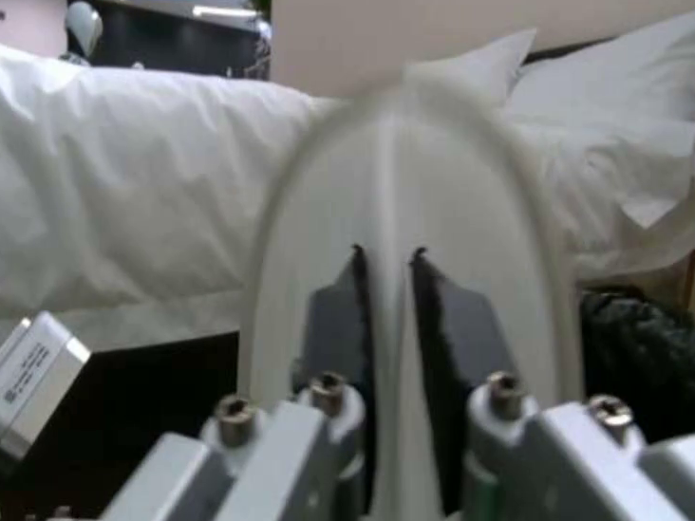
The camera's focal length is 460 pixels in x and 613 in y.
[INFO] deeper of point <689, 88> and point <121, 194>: point <689, 88>
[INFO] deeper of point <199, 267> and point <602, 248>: point <602, 248>
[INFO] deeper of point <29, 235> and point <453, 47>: point <453, 47>
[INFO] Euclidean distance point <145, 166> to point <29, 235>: 11.7 cm
